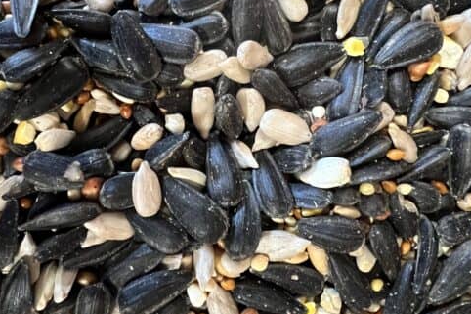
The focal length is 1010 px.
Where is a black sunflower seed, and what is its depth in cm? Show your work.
Position in the image: (151, 291)
Edges: (119, 307), (190, 273)
Apparent size = √((190 - 119)² + (307 - 273)²) = 79 px
True size ≈ 1.1 cm
Distance from the camera = focal length · true size / apparent size = 1010 · 1.1 / 79 = 14.1 cm
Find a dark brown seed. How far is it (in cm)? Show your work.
Position in the image: (63, 216)
Edges: (19, 227), (101, 208)
Apparent size = √((101 - 19)² + (227 - 208)²) = 84 px
True size ≈ 1.1 cm
Distance from the camera = focal length · true size / apparent size = 1010 · 1.1 / 84 = 13.2 cm
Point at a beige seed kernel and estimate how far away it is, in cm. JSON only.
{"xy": [147, 191], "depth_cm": 13.6}
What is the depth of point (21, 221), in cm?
14.0
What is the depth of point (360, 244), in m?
0.137
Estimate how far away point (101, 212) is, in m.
0.139
